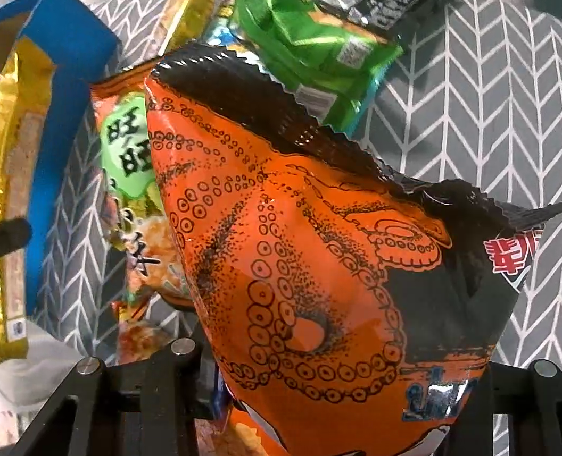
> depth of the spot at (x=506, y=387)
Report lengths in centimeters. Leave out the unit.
6.1
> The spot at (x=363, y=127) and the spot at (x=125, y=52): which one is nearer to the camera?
spot at (x=363, y=127)
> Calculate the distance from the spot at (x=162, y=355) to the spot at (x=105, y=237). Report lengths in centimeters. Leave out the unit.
20.4
